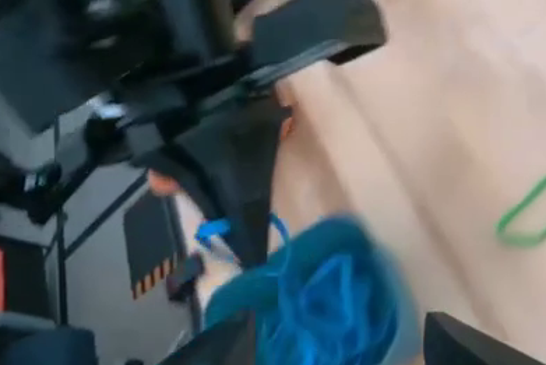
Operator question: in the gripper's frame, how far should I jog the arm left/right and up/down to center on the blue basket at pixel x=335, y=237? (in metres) 0.012 m to the right, 0.044 m down.
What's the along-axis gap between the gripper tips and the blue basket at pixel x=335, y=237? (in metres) 0.194 m.
